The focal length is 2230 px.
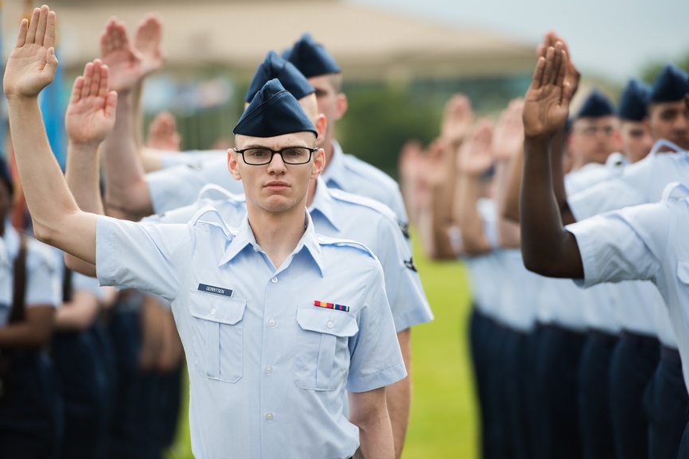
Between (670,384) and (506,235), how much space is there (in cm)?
529

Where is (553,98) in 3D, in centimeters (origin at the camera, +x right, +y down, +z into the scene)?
(71, -45, 765)

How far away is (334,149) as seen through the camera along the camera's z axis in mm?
10142

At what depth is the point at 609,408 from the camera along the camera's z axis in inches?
499

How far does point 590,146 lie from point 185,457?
11584 millimetres

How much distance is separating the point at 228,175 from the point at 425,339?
37.3 metres

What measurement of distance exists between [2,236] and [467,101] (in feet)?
18.9

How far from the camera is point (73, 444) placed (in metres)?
16.0

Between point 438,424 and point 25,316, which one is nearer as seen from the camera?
point 25,316

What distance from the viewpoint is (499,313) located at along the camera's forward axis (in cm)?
2062

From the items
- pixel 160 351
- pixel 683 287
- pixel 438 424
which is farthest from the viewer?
pixel 438 424

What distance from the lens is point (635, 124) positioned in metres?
13.5

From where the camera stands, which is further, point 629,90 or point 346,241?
point 629,90

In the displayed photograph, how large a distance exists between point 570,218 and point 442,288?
200 feet

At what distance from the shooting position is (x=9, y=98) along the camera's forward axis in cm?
678

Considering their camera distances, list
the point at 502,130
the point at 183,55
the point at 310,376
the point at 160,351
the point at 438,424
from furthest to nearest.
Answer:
the point at 183,55 → the point at 438,424 → the point at 160,351 → the point at 502,130 → the point at 310,376

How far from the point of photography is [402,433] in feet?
30.2

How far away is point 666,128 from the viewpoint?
12000mm

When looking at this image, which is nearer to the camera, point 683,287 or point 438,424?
point 683,287

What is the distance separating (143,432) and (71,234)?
16734 millimetres

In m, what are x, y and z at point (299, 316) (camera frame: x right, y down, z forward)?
(-0.14, 0.27, 6.96)

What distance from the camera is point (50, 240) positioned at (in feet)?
22.0

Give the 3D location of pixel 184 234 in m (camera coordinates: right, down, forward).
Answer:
(-0.51, 0.02, 7.19)
